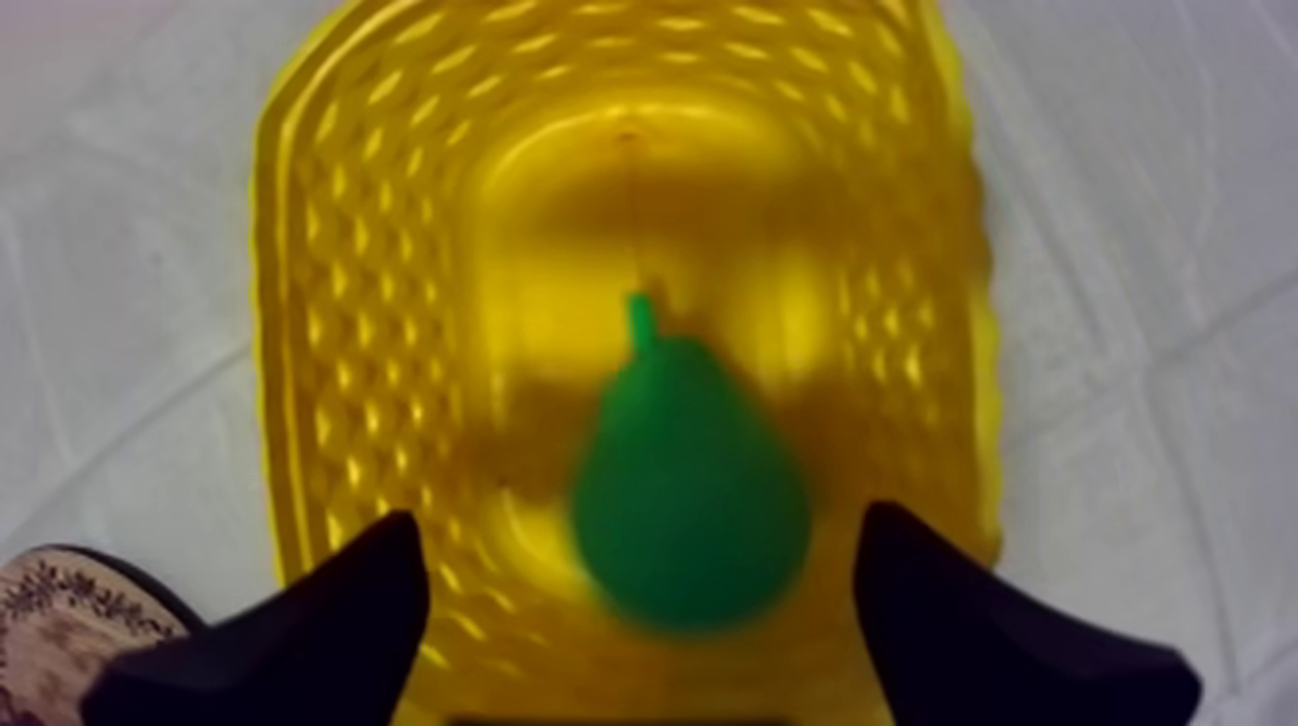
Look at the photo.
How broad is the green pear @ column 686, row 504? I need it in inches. About 3.1 in.
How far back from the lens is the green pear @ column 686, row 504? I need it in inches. About 9.9 in.
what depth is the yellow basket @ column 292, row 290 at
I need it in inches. About 7.0 in.
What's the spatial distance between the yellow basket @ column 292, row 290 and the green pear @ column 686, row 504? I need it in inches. About 5.7 in.
